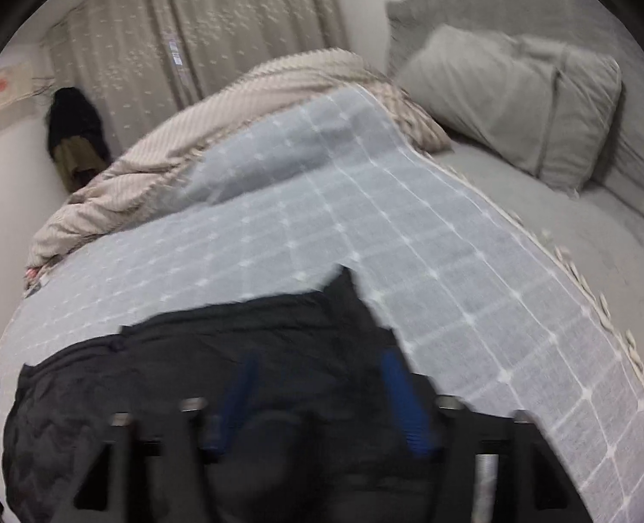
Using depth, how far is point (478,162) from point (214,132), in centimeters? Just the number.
62.5
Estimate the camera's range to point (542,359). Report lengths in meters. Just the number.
0.165
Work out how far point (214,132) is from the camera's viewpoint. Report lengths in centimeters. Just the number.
57.3
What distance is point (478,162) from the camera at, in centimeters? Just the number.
48.1
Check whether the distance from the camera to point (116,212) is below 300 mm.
no
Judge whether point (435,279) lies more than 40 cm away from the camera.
no
